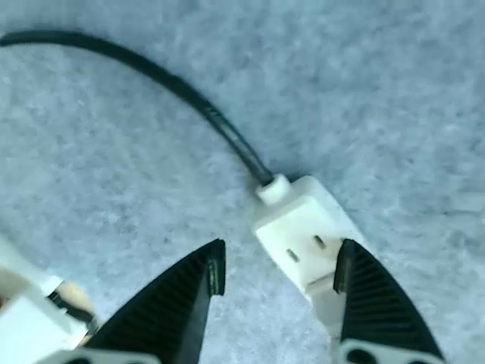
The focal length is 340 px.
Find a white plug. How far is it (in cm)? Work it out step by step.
Location: (301, 227)
Endpoints: (284, 272), (351, 221)
Apparent size = √((351 - 284)² + (272 - 221)²) = 84 px
Physical size ≈ 3.1 cm
Distance = focal length × physical size / apparent size = 340 × 3.1 / 84 = 12.5 cm
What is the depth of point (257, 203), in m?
0.135
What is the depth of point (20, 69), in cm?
13.0
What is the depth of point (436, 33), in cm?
9.3
